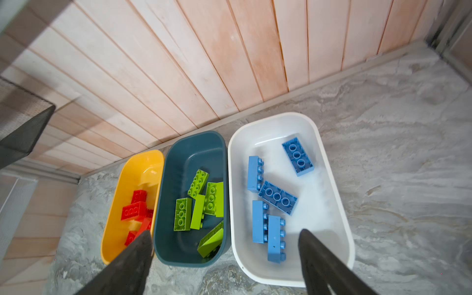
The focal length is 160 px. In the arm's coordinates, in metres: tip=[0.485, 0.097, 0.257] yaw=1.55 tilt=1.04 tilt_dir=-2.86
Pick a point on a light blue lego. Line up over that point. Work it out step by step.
Light blue lego: at (276, 256)
Where the gripper would land: (290, 241)
Gap right in the picture: about -0.020 m
Gap up in the picture: about -0.019 m
Picture right, in the arm's axes = (cos(yaw), sin(yaw)) = (cos(1.55), sin(1.55)) = (0.021, 1.000)
Picture up, in the arm's axes = (-sin(yaw), cos(yaw)) = (-1.000, 0.021)
Move = gap right * picture right + gap up * picture up = -0.020 * (0.021, 1.000) + (-0.019) * (-1.000, 0.021) = (0.019, -0.020) m
Target = tip + move = (0.485, 0.097) + (0.019, -0.020) = (0.504, 0.077) m
Length of the move = sqrt(0.019^2 + (-0.020)^2) = 0.028 m
Lined up to begin with (within 0.02 m)? 0.028 >= 0.02, so no
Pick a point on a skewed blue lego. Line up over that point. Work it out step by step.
Skewed blue lego: at (256, 163)
Where the gripper would land: (290, 241)
Gap right in the picture: about -0.038 m
Gap up in the picture: about 0.129 m
Picture right, in the arm's axes = (cos(yaw), sin(yaw)) = (cos(1.55), sin(1.55)) = (0.021, 1.000)
Picture up, in the arm's axes = (-sin(yaw), cos(yaw)) = (-1.000, 0.021)
Move = gap right * picture right + gap up * picture up = -0.038 * (0.021, 1.000) + 0.129 * (-1.000, 0.021) = (-0.130, -0.035) m
Target = tip + move = (0.485, 0.097) + (-0.130, -0.035) = (0.355, 0.062) m
Length of the move = sqrt((-0.130)^2 + (-0.035)^2) = 0.135 m
Lined up to begin with (within 0.02 m)? 0.135 >= 0.02, so no
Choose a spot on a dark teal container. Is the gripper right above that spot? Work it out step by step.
Dark teal container: at (199, 152)
Where the gripper would land: (290, 241)
Gap right in the picture: about -0.199 m
Gap up in the picture: about 0.198 m
Picture right, in the arm's axes = (cos(yaw), sin(yaw)) = (cos(1.55), sin(1.55)) = (0.021, 1.000)
Picture up, in the arm's axes = (-sin(yaw), cos(yaw)) = (-1.000, 0.021)
Move = gap right * picture right + gap up * picture up = -0.199 * (0.021, 1.000) + 0.198 * (-1.000, 0.021) = (-0.202, -0.195) m
Target = tip + move = (0.485, 0.097) + (-0.202, -0.195) = (0.283, -0.098) m
Length of the move = sqrt((-0.202)^2 + (-0.195)^2) = 0.281 m
Lined up (within 0.02 m)? 0.281 >= 0.02, so no
